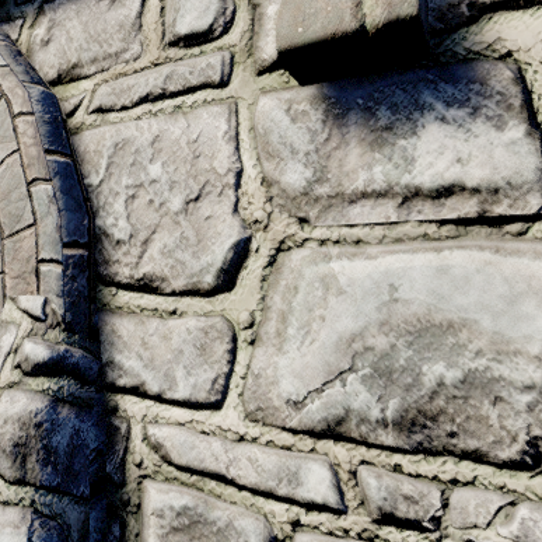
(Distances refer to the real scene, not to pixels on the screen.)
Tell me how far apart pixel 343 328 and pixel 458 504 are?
1.27ft

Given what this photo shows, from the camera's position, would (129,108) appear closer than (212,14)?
No

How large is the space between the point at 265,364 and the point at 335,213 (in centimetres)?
41

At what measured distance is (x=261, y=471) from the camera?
116cm

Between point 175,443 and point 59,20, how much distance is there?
62.8 inches

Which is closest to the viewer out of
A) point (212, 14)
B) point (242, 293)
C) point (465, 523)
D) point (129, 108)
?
point (465, 523)

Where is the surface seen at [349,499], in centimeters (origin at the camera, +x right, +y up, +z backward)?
(16, -48, -108)

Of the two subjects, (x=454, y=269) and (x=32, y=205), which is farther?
(x=32, y=205)

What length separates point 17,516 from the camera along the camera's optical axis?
1.16m

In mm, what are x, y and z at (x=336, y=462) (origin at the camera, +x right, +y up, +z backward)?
(136, -416, -1089)

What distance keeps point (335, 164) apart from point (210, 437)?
0.77 meters

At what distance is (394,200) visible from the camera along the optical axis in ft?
3.45

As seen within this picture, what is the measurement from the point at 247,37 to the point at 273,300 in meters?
0.76

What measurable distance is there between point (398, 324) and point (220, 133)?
0.69 m

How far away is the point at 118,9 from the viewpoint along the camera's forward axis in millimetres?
1449

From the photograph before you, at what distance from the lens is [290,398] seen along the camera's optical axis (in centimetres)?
114

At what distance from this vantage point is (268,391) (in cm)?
116

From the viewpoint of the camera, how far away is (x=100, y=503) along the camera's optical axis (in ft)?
4.37

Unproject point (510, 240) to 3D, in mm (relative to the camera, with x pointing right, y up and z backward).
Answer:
(470, 71, -963)

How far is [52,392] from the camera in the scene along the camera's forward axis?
1.25 meters

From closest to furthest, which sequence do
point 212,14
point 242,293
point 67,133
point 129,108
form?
point 242,293, point 212,14, point 129,108, point 67,133

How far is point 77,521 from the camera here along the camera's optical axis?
1263 mm

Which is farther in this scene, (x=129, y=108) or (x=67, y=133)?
(x=67, y=133)
